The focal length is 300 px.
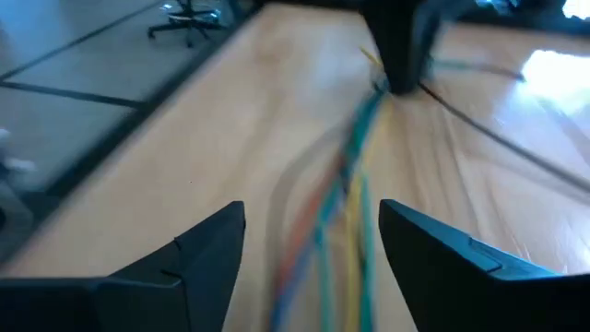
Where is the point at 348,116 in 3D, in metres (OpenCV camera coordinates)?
(0.036, -0.033, 0.200)

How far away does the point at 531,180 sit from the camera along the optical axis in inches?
6.49

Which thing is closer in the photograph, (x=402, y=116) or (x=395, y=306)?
(x=395, y=306)

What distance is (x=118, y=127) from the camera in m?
0.17

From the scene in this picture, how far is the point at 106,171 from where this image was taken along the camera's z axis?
0.14 m

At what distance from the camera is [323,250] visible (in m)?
0.12

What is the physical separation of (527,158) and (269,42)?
0.756 ft

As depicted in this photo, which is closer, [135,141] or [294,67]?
[135,141]

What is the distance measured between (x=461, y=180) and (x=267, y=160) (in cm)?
10.5

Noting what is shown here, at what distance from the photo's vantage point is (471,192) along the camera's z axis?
153 mm

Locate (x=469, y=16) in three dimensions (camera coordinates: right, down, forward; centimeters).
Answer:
(22.6, -19.4, 38.3)

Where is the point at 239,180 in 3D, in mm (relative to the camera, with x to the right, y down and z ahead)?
(-27, 7, 147)

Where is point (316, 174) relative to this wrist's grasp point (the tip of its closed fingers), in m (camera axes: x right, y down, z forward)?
(0.001, -0.014, 0.046)

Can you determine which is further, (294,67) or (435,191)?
(294,67)

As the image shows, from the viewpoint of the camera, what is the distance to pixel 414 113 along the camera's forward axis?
0.21 metres

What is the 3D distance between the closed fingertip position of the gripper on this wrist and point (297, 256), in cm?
2.1

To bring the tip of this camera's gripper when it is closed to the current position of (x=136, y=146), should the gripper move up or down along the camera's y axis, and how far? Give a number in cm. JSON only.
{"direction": "up", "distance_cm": 3.0}

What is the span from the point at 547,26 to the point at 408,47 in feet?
1.02

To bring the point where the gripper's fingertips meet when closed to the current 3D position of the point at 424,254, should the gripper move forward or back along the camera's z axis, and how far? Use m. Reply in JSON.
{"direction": "back", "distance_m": 0.031}

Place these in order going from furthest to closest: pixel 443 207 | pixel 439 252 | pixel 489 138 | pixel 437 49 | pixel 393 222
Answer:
pixel 437 49
pixel 489 138
pixel 443 207
pixel 393 222
pixel 439 252

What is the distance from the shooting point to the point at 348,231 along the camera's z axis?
0.424 ft

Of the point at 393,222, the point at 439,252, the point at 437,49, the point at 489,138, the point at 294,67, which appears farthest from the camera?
the point at 437,49

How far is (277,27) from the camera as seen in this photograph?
1.072 feet

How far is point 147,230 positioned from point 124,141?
0.06 m

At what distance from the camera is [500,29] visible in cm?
38.1

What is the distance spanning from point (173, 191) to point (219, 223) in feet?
0.21

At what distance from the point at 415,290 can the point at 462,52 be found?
31.0 centimetres
